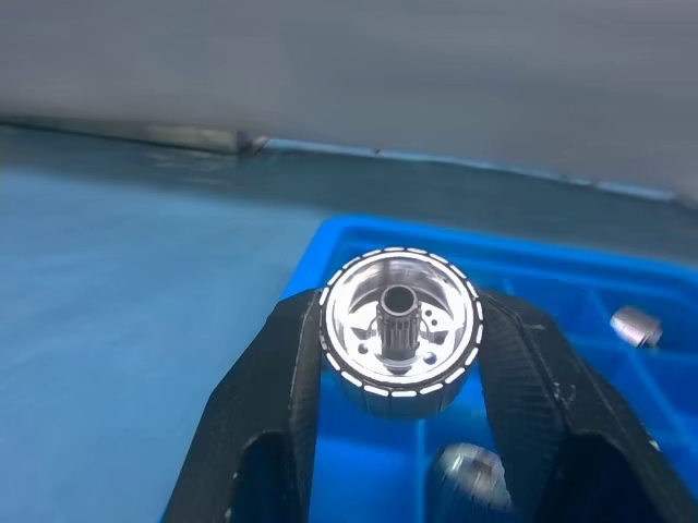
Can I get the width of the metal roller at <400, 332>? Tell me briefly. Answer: About 3.4 cm, judging by the image.
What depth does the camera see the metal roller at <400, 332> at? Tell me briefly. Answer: 8.6 cm, roughly.
